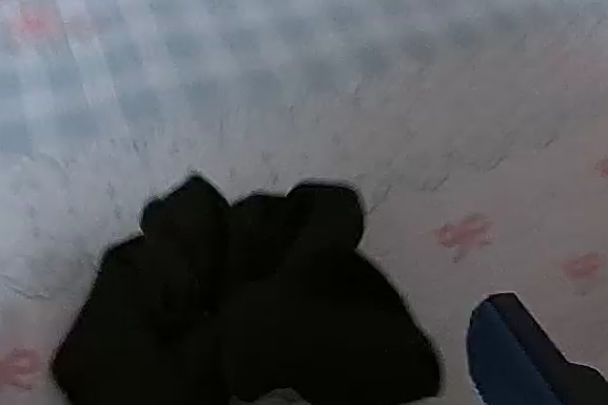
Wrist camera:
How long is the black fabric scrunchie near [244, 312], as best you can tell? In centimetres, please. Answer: 7.4 cm.
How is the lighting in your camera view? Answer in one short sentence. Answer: The lighting is dim.
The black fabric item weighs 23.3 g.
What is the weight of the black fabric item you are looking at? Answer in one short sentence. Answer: It weighs 23.3 g.
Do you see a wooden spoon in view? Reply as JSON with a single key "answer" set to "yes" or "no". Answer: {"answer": "no"}
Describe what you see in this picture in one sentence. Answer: A bunched-up black fabric item lies on pale cloth with pink bow-like prints and a light blue checked area, with a dark blue and black gripper-like part at the lower right.
